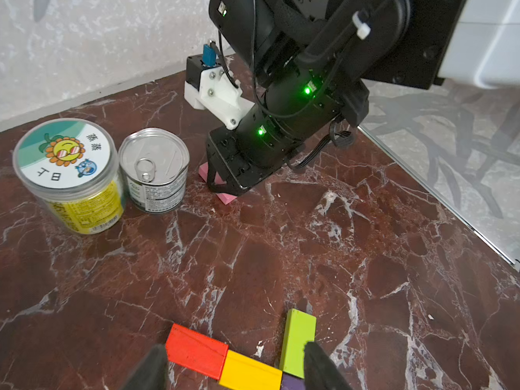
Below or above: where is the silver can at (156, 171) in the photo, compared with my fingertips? In the photo, the silver can at (156, 171) is above the fingertips.
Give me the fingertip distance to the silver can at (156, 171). 22.6cm, roughly.
